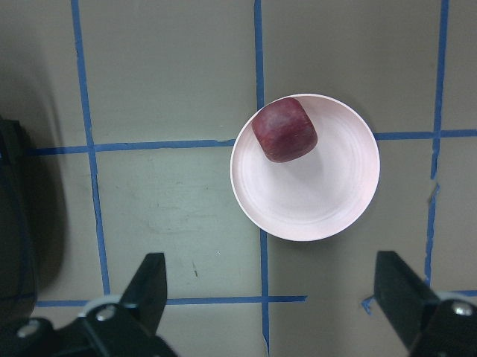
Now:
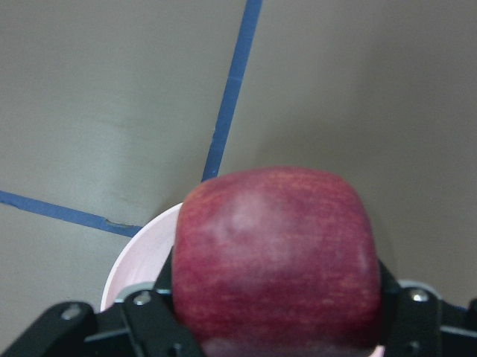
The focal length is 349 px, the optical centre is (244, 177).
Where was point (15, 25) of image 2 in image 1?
[150, 59]
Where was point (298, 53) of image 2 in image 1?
[285, 27]
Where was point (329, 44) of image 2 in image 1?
[299, 18]
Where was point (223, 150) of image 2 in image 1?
[263, 87]
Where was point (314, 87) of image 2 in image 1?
[298, 41]
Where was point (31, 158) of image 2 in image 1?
[173, 120]
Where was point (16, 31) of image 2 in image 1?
[152, 61]
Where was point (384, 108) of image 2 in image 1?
[336, 39]
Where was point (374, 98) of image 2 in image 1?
[329, 36]
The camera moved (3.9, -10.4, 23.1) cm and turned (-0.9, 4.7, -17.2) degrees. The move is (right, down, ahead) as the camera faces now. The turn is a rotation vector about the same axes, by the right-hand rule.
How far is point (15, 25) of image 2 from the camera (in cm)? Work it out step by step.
Match in image 1: (150, 59)
Lens distortion: small
Corrected for the turn = (150, 59) rotated by (0.9, -4.7, 17.2) degrees = (160, 23)
Disparity in x = 160 − 15 = 145 px
Pixels from centre = 160 − 244 = -84 px
Depth = (focal length × move right − pixels from centre × move ahead) ÷ disparity = (349 × 3.9 − (-84) × 23.1) ÷ 145 = (1361.1 − (-1940.4)) ÷ 145 = 3301.5 ÷ 145 = 22.8 cm
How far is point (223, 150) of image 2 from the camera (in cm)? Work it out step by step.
Match in image 1: (263, 87)
Lens distortion: small
Corrected for the turn = (263, 87) rotated by (0.9, -4.7, 17.2) degrees = (261, 87)
Disparity in y = 87 − 150 = -63 px
Pixels from centre = 87 − 177 = -90 px
Depth = (focal length × move down − pixels from centre × move ahead) ÷ disparity = (349 × (-10.4) − (-90) × 23.1) ÷ (-63) = (-3629.6 − (-2079)) ÷ (-63) = -1550.6 ÷ (-63) = 24.6 cm
